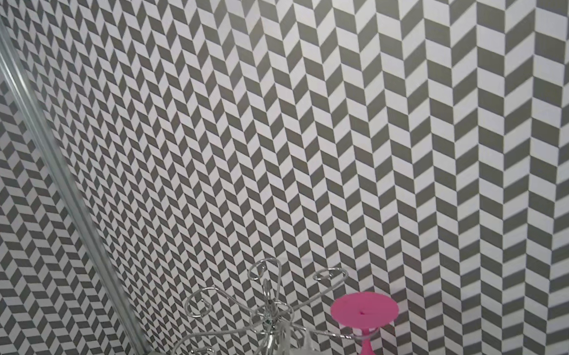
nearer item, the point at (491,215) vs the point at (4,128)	The point at (491,215)
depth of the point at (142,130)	598 mm
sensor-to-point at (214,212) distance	597 mm
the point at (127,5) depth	517 mm
